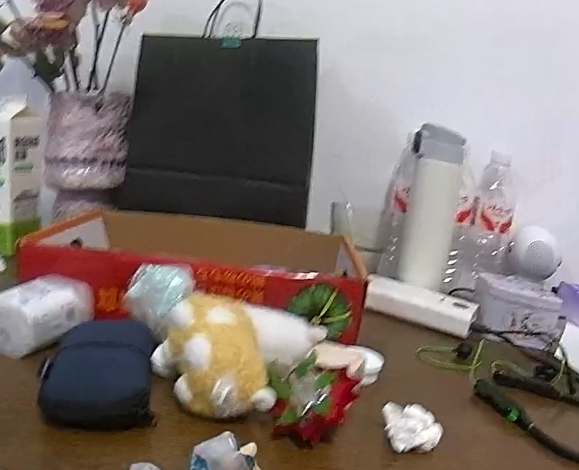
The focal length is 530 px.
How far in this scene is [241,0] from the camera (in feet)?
2.49

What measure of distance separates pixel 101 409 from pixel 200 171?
0.46 meters

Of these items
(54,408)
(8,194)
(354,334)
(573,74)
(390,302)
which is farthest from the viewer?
(573,74)

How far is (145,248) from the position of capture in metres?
0.67

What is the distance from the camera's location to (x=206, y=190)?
0.70 meters

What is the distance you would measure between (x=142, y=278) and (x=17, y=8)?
2.243 ft

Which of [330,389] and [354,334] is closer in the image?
[330,389]

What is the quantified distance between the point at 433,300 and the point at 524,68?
1.374 ft

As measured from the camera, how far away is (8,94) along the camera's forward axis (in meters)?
0.82

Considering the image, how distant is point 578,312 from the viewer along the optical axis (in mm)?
573

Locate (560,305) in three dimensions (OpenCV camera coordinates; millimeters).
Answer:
(332, 65, 576)

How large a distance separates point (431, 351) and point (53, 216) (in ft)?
1.87

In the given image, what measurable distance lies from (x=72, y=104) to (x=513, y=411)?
2.135 ft

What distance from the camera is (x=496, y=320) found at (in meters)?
0.58

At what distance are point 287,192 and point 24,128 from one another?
372mm

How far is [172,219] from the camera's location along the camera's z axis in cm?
66.8

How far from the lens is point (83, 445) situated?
270 millimetres

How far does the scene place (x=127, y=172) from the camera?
2.324 feet

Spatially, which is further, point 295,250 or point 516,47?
point 516,47

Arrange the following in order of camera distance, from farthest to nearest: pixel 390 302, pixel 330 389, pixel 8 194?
pixel 8 194
pixel 390 302
pixel 330 389

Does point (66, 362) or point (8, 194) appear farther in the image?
point (8, 194)

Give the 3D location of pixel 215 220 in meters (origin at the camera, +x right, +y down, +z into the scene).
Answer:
(-0.093, -0.019, 0.668)

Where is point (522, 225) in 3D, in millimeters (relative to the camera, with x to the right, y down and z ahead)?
(364, -33, 768)
